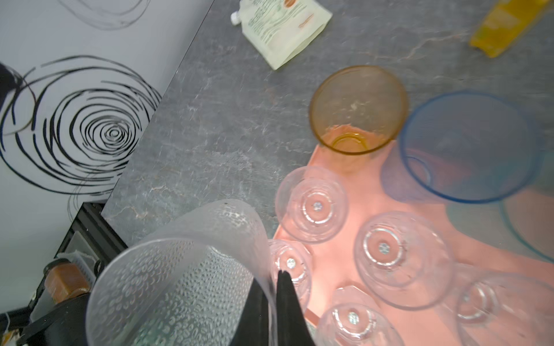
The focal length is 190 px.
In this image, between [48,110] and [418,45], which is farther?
[48,110]

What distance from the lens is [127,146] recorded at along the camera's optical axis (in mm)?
530

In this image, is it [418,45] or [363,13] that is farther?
[363,13]

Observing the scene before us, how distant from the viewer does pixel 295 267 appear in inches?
11.78

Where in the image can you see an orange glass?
(358,110)

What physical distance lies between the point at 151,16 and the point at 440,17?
22.89 inches

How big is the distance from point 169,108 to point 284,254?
40.6 centimetres

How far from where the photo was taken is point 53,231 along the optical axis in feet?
1.551

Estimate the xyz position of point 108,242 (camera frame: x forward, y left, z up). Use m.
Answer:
(0.443, 0.370, -0.152)

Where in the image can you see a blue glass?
[467, 143]

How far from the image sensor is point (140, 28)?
450 millimetres

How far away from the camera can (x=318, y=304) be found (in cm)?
27.9

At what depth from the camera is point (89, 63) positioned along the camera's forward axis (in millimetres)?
405

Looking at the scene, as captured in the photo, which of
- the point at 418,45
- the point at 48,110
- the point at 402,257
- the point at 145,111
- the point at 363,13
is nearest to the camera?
the point at 402,257

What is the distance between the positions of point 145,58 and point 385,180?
585 millimetres

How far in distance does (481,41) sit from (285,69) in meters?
0.284

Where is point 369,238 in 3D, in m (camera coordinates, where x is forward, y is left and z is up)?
(0.273, -0.139, -0.088)

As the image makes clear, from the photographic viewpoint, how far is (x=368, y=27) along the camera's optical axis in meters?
0.339

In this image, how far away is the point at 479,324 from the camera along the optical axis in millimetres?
222
